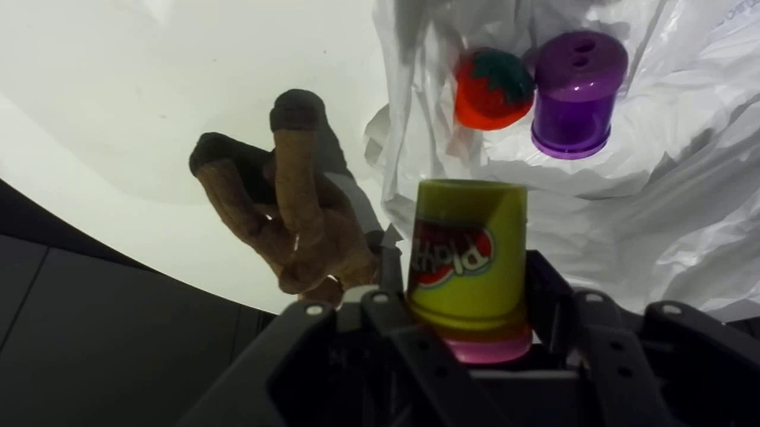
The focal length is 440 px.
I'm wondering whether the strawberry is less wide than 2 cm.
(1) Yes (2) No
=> (2)
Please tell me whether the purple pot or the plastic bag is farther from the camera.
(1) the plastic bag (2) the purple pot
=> (1)
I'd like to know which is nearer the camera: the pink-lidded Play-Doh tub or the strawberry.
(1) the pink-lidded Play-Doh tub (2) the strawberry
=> (1)
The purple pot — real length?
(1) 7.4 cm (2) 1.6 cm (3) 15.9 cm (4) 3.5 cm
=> (1)
